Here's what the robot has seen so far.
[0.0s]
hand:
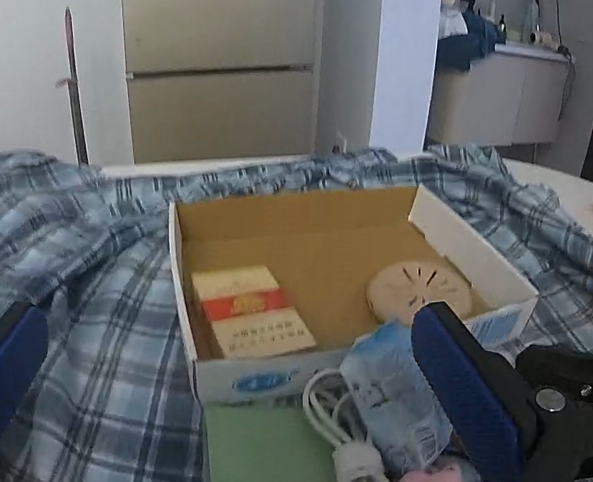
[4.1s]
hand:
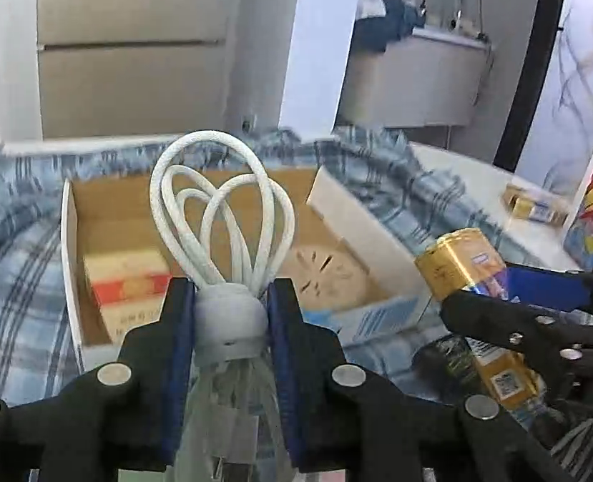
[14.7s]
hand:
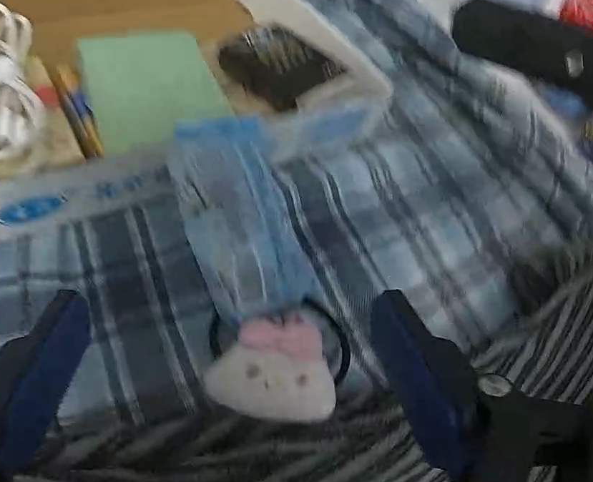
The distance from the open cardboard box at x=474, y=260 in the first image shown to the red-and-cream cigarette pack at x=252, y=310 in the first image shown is 8 in.
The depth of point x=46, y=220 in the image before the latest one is 13 in.
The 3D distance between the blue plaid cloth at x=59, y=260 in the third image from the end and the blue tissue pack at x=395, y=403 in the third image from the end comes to 10 in.
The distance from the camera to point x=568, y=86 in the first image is 65 in.
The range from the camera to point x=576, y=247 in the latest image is 9 in.
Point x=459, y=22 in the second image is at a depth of 72 in.
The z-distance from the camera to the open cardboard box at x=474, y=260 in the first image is 14 in.
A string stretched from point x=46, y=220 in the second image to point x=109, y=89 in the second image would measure 34 in.
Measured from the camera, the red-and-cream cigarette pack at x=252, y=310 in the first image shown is 11 in away.
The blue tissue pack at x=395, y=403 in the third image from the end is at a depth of 8 in.
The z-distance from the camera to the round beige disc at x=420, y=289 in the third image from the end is 13 in.
